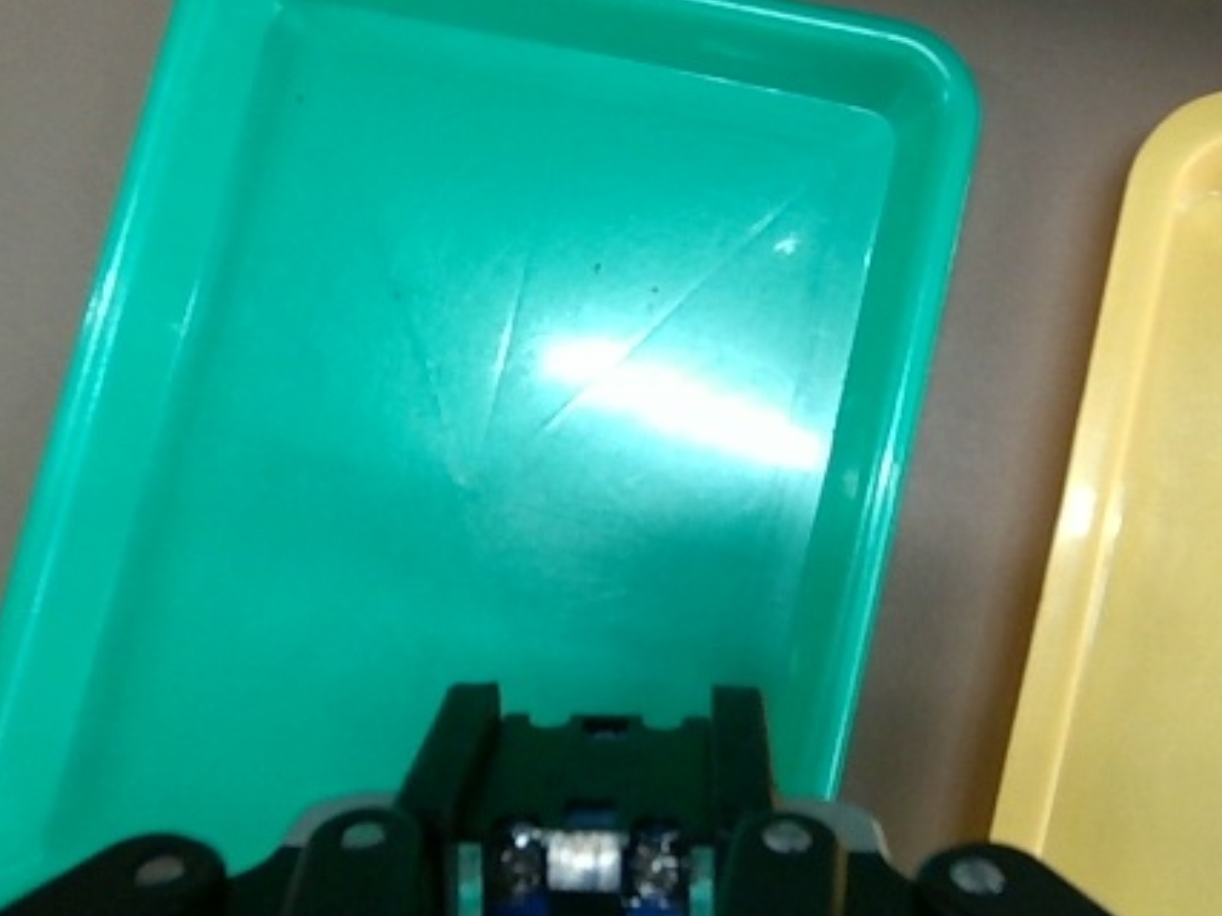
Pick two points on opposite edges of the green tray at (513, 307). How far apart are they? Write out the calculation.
Actual span ≈ 24.7 cm
Edge pixels: (65, 403), (879, 579)
Apparent span = √((879 - 65)² + (579 - 403)²) = 833 px
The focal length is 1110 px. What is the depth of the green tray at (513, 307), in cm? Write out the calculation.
Distance from the camera = focal length · actual span / apparent span = 1110 · 24.7 / 833 = 32.9 cm
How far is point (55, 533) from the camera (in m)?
0.332
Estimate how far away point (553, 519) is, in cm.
34.3
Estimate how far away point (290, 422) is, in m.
0.352
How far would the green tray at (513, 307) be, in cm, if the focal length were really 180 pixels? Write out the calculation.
Distance from the camera = focal length · actual span / apparent span = 180 · 24.7 / 833 = 5.3 cm
